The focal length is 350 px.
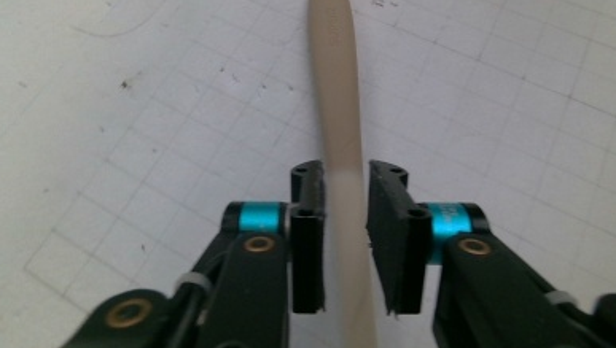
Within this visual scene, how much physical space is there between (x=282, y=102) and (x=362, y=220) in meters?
0.072

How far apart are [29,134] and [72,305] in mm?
93

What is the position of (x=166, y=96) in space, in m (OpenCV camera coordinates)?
(-0.074, -0.041, 0.182)

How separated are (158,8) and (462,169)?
0.189 metres

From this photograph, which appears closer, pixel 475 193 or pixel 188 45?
pixel 475 193

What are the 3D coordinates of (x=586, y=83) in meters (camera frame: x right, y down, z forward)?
(0.142, -0.046, 0.173)

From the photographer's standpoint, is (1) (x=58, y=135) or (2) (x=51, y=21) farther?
(2) (x=51, y=21)

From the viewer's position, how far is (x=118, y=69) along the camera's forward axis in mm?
189

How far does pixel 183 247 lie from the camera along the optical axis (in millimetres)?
157

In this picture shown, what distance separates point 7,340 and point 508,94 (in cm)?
25.6

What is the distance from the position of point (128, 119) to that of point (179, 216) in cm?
6.1

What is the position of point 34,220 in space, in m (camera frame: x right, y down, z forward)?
(-0.130, 0.022, 0.164)

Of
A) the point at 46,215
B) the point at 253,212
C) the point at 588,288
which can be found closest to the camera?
the point at 253,212

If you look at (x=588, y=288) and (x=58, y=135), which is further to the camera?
(x=58, y=135)

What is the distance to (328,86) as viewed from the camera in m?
0.171

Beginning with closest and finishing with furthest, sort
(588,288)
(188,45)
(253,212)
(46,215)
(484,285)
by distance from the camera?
(484,285) < (253,212) < (588,288) < (46,215) < (188,45)

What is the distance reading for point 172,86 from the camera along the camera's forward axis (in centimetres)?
18.4

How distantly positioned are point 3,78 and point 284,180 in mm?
167

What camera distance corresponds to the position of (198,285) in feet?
0.198

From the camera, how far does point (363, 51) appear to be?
7.27 inches

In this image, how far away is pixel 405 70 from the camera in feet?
0.589

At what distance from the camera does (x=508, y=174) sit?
160 mm

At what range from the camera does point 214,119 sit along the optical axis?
0.176 m
